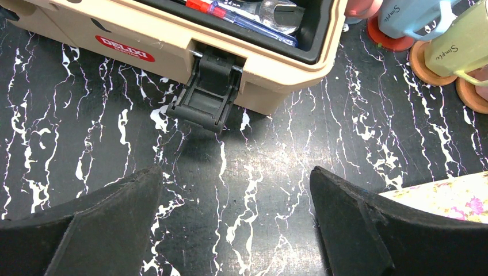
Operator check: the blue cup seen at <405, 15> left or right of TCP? right
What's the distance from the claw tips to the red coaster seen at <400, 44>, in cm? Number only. 43.2
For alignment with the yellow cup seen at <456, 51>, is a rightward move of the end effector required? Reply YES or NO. YES
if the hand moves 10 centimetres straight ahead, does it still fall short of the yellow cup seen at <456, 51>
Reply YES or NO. YES
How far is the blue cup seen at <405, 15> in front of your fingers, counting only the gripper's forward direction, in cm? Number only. 29.3
